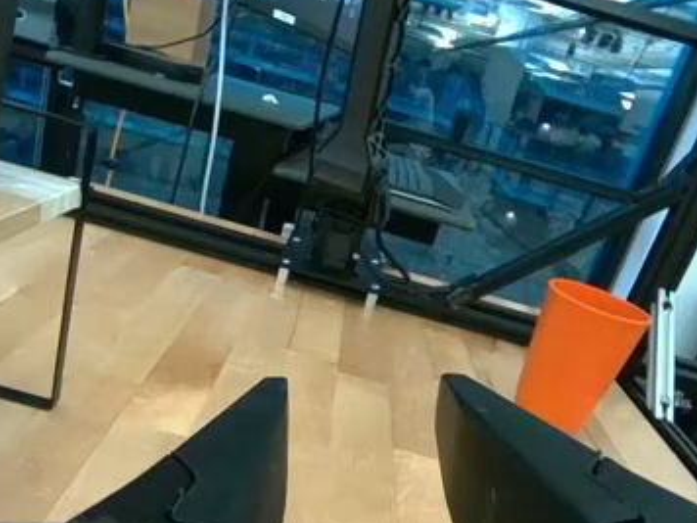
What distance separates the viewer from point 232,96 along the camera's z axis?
1.156m

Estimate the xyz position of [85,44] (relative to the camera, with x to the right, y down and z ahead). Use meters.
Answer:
(-0.509, -0.419, 1.210)

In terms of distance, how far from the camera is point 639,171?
411.5 cm

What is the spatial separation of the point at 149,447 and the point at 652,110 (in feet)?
13.857

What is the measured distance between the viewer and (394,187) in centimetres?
118.3

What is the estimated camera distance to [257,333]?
59.7cm

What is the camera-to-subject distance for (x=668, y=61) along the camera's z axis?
3.900m

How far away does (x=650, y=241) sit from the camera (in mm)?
849

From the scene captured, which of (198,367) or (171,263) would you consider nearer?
(198,367)

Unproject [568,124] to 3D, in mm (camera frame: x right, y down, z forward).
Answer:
(1299, -808, 3913)

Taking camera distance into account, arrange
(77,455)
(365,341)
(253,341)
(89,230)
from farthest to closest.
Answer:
(89,230), (365,341), (253,341), (77,455)

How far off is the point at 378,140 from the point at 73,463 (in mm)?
484

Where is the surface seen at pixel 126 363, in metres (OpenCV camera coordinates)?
(-0.172, 0.078, 0.474)

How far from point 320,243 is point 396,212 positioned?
40.9cm

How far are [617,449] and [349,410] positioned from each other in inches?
10.66

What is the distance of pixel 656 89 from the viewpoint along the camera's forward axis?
3.946 m

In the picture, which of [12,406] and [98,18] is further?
[98,18]

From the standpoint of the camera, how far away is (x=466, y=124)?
3.809 m

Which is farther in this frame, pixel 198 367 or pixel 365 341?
pixel 365 341

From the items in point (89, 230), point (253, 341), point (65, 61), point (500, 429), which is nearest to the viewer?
point (500, 429)

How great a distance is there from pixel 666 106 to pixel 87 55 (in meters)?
3.736

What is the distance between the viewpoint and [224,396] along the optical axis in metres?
0.474

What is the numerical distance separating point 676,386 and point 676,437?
18.5 cm
